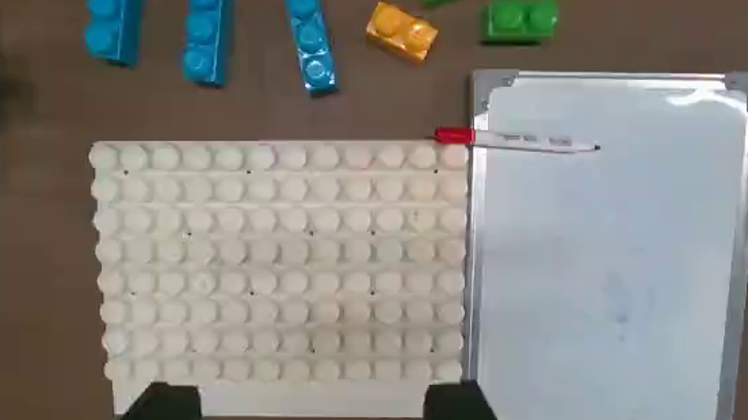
### From the viewpoint of someone facing the lens, which side is the yellow block at (401, 33) on when compared to the blue block at (115, 2), left or right? Answer in JSON.
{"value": "left"}

### With pixel x increasing to the right, is the blue block at (115, 2)'s x-coordinate minus the image centre's x negative or positive? Answer in JSON.
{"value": "negative"}

